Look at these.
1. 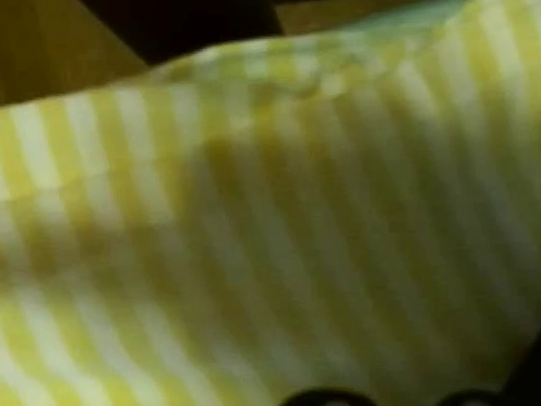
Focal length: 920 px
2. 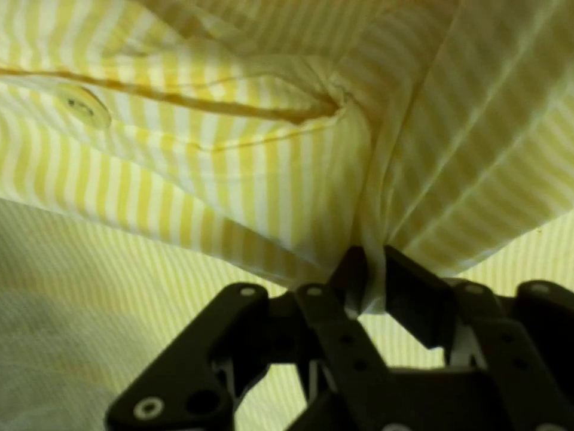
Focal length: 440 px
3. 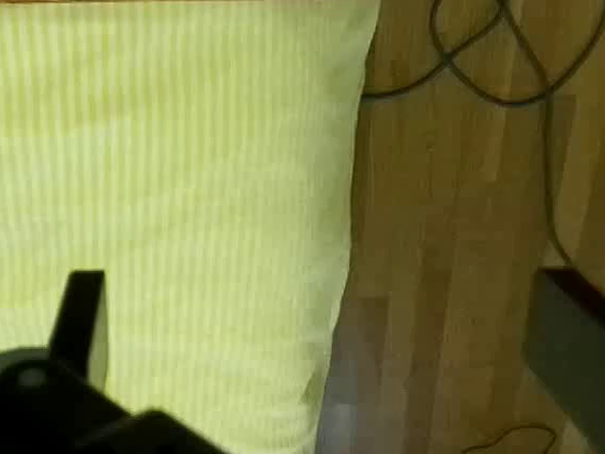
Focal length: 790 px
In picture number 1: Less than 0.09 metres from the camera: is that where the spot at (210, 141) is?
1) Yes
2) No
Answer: 2
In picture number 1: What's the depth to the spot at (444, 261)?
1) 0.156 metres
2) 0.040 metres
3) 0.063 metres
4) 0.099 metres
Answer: 1
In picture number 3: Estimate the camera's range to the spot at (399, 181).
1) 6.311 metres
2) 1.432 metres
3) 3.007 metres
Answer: 2
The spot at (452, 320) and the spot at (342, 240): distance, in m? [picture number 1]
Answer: 0.024 metres
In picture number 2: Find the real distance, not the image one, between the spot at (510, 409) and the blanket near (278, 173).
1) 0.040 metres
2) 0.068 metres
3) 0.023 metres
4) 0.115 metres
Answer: 4
